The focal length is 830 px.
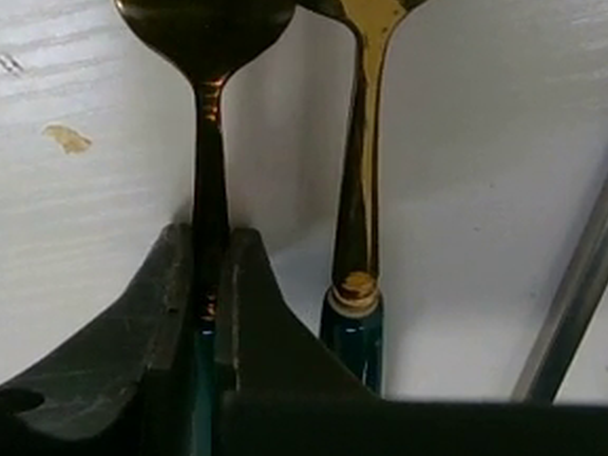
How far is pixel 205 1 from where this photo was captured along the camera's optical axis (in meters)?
0.103

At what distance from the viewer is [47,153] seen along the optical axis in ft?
0.440

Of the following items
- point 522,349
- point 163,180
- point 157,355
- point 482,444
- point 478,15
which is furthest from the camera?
point 522,349

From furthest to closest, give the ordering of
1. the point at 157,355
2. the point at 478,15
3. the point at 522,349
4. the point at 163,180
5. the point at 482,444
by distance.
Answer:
the point at 522,349, the point at 163,180, the point at 478,15, the point at 157,355, the point at 482,444

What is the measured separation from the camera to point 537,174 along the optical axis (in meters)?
0.139

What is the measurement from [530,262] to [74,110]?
0.277 ft

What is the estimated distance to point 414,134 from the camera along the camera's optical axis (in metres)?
0.133

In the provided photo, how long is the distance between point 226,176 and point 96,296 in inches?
1.57

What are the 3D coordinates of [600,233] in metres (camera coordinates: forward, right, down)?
(0.148, 0.051, 0.001)

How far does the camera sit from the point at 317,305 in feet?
0.525

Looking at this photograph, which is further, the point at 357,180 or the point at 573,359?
the point at 573,359

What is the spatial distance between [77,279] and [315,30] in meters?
0.069

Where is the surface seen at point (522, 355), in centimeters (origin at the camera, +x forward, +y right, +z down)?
(17.1, 4.3, 2.5)

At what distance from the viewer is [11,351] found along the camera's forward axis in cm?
16.9

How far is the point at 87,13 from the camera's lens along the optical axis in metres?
0.117

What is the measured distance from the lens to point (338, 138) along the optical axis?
13.3cm

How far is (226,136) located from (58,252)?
1.64 inches

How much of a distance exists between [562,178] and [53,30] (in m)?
0.085

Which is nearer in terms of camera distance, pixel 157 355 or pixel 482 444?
pixel 482 444

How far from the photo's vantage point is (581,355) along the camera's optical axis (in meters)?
0.171

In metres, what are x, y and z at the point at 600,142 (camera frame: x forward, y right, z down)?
(0.135, 0.047, -0.014)

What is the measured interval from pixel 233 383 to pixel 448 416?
5.0cm

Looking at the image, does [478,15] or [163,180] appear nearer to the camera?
[478,15]
